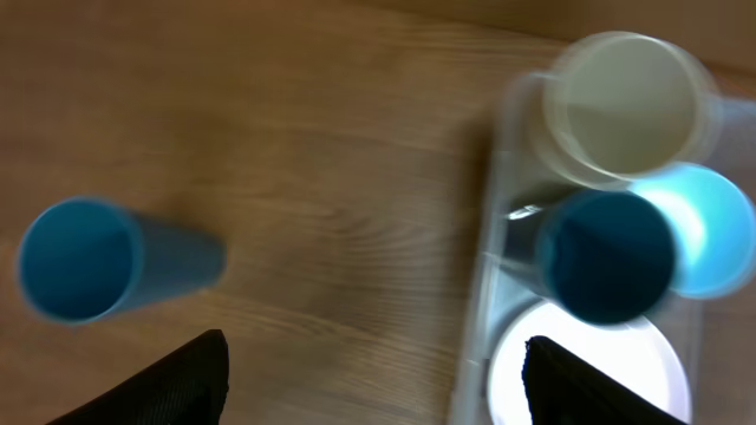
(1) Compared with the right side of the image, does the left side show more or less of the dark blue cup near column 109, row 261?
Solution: more
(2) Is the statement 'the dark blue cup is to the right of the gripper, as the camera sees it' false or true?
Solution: false
